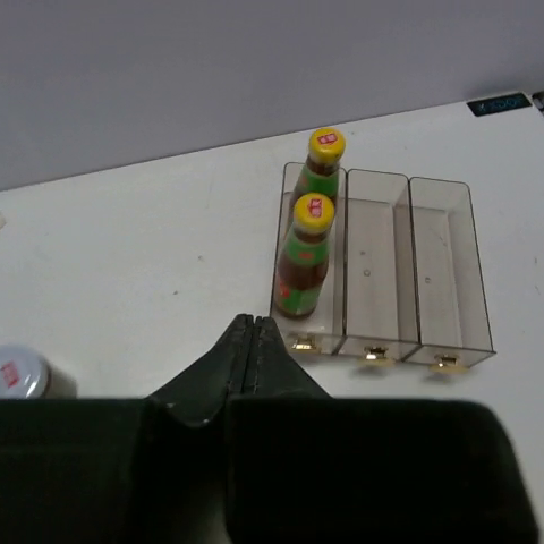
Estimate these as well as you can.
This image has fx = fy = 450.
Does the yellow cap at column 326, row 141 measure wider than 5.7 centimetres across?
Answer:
no
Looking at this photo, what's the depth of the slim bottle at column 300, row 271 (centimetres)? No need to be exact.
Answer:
approximately 42 centimetres
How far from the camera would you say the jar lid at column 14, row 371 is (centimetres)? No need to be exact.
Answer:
approximately 39 centimetres
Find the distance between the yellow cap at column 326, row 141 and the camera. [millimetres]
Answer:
approximately 399 millimetres
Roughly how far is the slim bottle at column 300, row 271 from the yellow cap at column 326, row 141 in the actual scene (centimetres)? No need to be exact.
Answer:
approximately 12 centimetres
